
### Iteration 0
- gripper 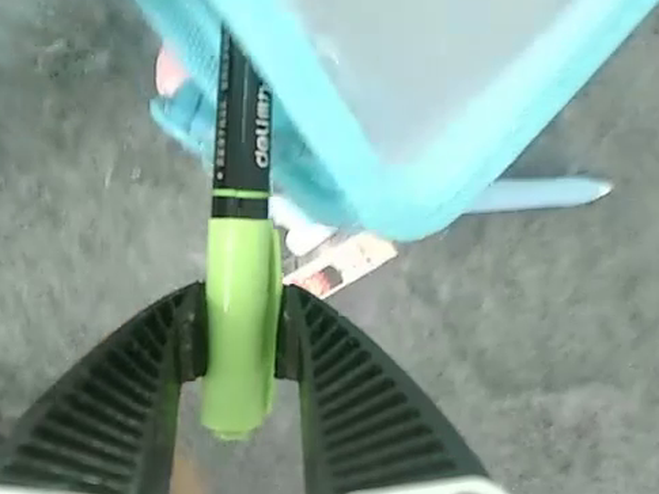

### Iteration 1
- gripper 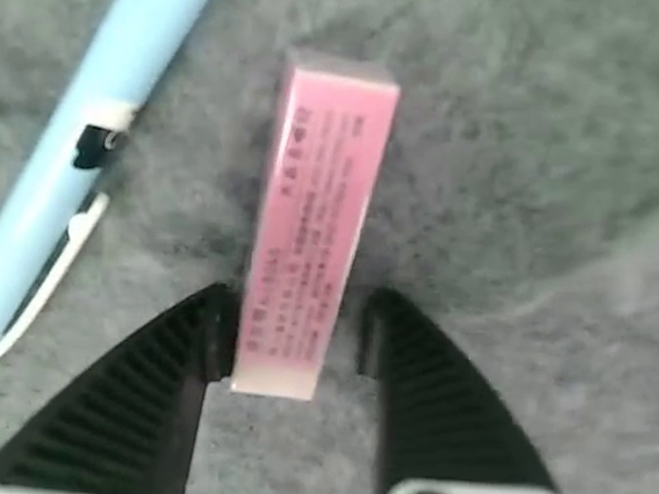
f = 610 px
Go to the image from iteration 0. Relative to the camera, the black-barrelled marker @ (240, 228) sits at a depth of 129 millimetres.
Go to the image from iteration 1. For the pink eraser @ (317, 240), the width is 17 millimetres.
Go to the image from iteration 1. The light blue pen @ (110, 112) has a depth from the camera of 94 millimetres.
